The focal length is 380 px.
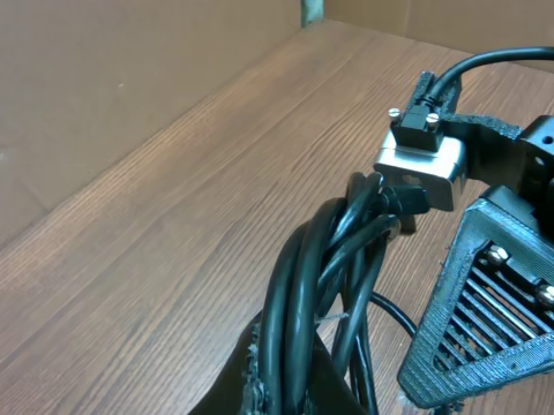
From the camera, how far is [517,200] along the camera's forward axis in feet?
0.453

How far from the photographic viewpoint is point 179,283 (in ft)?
1.551

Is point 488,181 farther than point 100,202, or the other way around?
point 100,202

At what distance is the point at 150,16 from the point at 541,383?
68.9 cm

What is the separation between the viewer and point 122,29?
1.818ft

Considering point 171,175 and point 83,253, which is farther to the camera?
point 171,175

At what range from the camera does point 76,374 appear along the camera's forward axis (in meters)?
0.413

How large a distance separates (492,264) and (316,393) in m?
0.104

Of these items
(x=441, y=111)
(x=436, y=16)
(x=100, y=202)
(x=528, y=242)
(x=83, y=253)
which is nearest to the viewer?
(x=528, y=242)

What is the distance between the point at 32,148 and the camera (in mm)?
522

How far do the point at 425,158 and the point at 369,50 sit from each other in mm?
704

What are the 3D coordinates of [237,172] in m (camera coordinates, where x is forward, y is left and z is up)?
(0.590, 0.062, 0.055)

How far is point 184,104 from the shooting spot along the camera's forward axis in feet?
2.291

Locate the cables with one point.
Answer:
(312, 277)

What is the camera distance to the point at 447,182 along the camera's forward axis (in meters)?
0.169

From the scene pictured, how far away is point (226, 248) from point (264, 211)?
7.7cm

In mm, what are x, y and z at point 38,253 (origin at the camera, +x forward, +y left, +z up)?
(528, 330, -63)

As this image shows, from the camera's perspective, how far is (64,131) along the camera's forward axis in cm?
54.7
